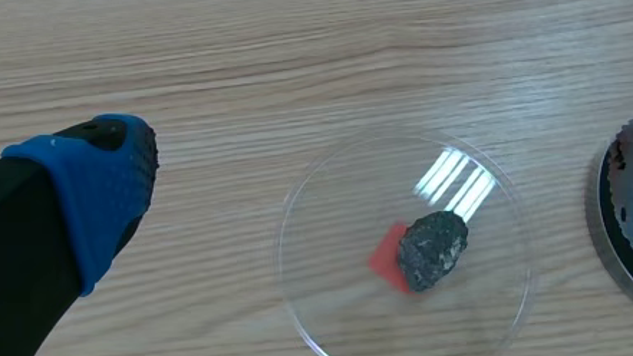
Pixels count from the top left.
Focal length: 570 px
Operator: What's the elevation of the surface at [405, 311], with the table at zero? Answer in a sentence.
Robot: Its height is 0.0 cm.
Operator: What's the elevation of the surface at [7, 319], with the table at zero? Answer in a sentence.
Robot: It's 13.3 cm up.
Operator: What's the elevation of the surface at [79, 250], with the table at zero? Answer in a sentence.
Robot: It's 12.1 cm up.
